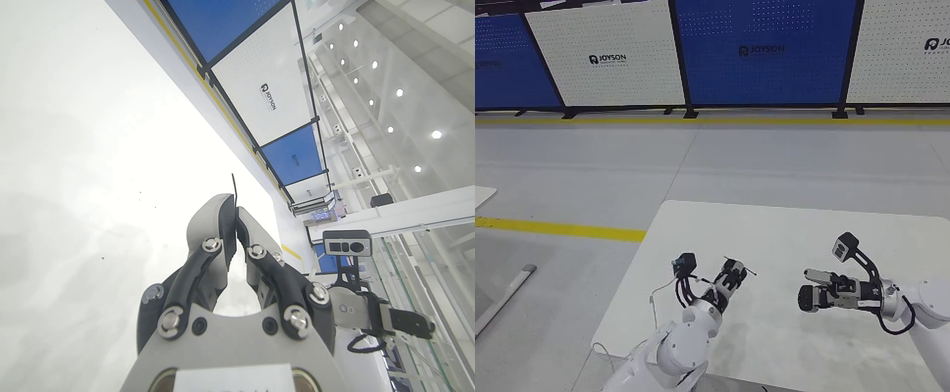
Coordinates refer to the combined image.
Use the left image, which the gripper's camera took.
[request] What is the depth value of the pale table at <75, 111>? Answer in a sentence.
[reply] Relative to the camera, the pale table at <75, 111> sits at a depth of 185 millimeters.
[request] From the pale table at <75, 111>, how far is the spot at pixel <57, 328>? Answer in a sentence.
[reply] The vector from the pale table at <75, 111> to the spot at pixel <57, 328> has a length of 216 millimeters.
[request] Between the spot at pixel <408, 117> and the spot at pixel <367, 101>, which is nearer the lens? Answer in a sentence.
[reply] Of the spot at pixel <367, 101> and the spot at pixel <408, 117>, the shallower in depth is the spot at pixel <408, 117>.
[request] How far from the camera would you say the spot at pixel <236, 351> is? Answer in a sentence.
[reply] The spot at pixel <236, 351> appears at a camera distance of 53 millimeters.
